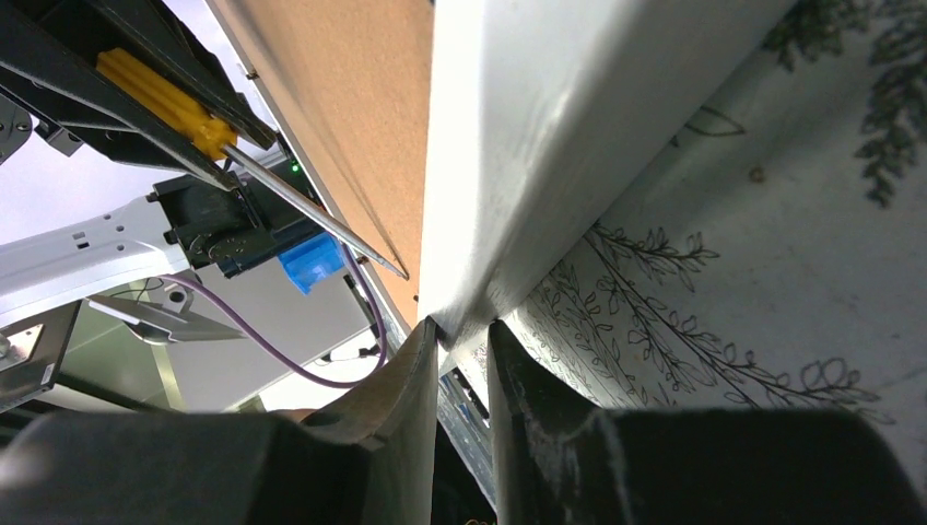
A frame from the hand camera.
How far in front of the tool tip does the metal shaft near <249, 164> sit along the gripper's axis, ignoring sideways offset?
About 7.0 centimetres

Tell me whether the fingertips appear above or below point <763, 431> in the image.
Above

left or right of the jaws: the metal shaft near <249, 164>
Left

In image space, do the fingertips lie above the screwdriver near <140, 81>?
No

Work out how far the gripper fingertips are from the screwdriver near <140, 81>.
About 15.5 centimetres

